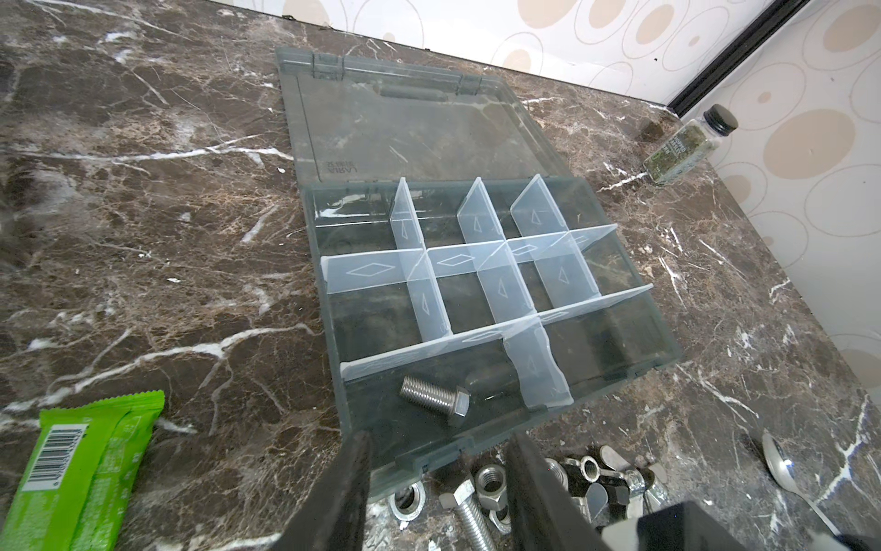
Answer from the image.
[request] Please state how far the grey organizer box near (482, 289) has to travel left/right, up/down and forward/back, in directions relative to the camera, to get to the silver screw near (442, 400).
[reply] Left: 39mm, down: 71mm and back: 73mm
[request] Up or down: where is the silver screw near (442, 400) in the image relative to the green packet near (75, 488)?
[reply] Up
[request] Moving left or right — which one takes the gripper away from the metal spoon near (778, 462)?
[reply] Left
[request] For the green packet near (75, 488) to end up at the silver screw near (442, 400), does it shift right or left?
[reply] Right
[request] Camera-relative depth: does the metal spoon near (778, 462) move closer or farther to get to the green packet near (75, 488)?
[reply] Closer
